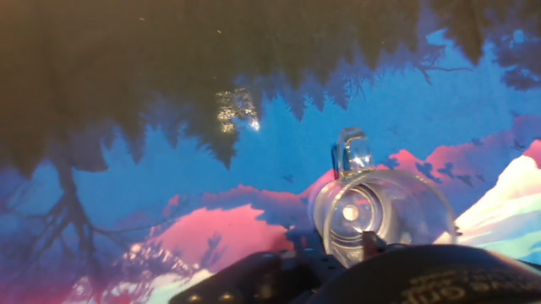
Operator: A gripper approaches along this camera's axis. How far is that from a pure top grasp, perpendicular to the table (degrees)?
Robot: 3
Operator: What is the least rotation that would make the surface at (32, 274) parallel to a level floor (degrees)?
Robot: 0
